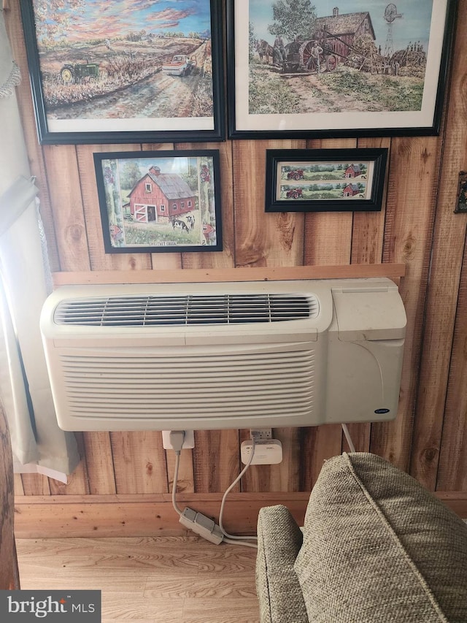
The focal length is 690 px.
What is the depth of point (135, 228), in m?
2.067
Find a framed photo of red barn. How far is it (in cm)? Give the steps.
Location: (159, 201)
Edges: (98, 193), (219, 207)
Apparent span = √((219 - 98)² + (207 - 193)²) = 122 px
Real span ≈ 36.0 cm
Depth = focal length × real span / apparent span = 690 × 36.0 / 122 = 203.6 cm
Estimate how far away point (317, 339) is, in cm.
194.3
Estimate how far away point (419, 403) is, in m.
2.242
